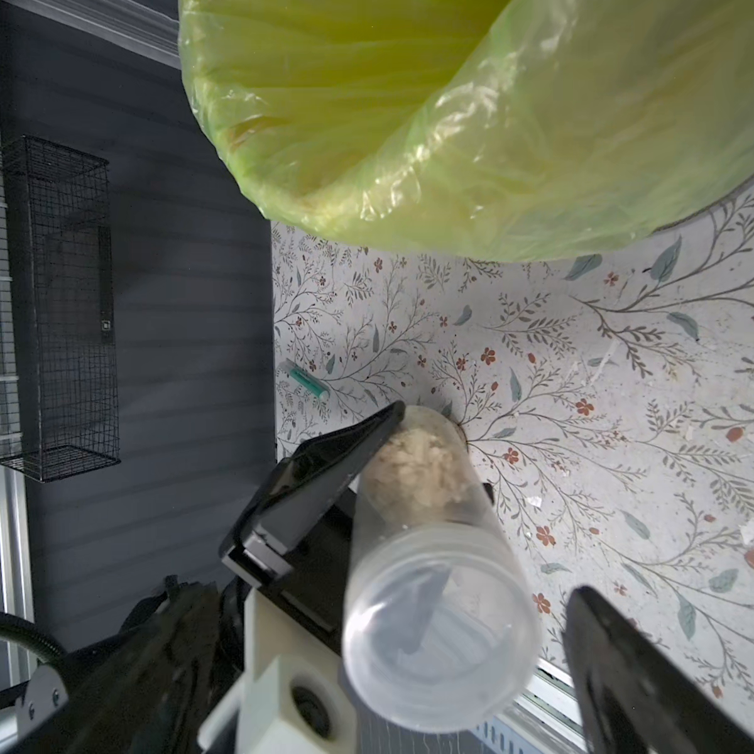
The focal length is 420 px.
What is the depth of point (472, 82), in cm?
9.6
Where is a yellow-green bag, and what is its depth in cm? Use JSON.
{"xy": [485, 129], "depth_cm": 9.5}
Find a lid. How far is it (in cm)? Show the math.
Position in the image: (472, 663)
Edges: (345, 666), (527, 594)
Span in pixels = sqrt((527 - 345)**2 + (666 - 594)**2) = 196 px
Real span ~ 5.0 cm
Distance from the camera = focal length * real span / span in pixels = 420 * 5.0 / 196 = 10.7 cm
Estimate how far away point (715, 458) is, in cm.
29.9
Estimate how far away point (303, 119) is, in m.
0.189
